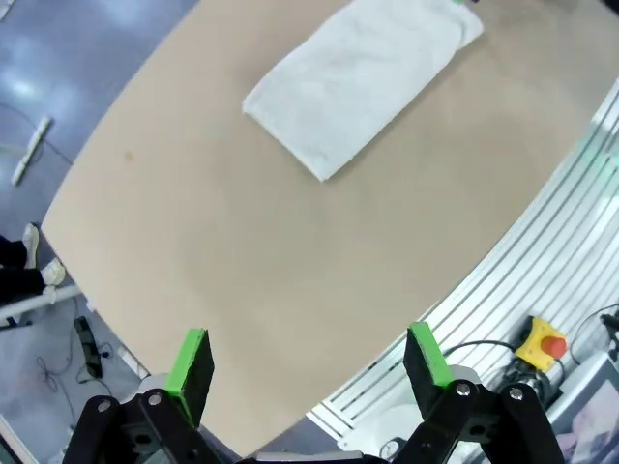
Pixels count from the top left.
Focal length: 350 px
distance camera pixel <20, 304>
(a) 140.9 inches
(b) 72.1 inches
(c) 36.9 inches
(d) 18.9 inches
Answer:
c
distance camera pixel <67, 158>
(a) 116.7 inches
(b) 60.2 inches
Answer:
b
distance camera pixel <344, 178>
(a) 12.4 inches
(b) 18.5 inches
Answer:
b
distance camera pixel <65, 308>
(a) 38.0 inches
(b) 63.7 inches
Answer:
b
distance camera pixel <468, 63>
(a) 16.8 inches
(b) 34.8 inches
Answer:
a
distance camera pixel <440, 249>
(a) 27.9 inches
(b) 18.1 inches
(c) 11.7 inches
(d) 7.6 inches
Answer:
b
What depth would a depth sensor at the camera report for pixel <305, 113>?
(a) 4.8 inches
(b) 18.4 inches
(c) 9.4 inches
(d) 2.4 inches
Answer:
b
